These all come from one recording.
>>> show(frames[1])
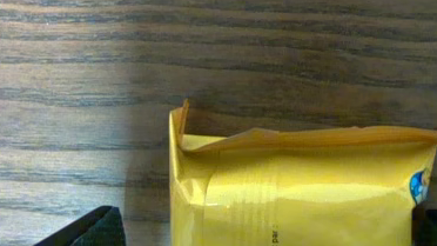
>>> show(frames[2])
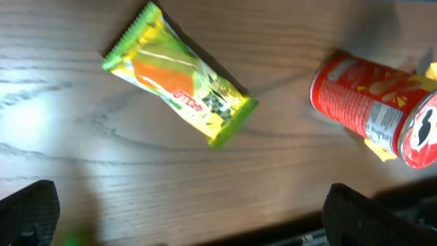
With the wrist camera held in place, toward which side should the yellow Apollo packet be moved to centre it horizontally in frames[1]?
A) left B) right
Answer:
A
